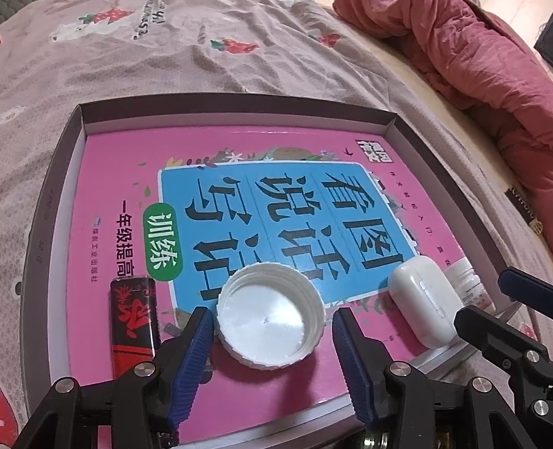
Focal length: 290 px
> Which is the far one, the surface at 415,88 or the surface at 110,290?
surface at 415,88
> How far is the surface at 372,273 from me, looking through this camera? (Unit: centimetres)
17.3
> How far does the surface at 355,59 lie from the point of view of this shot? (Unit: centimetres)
44.9
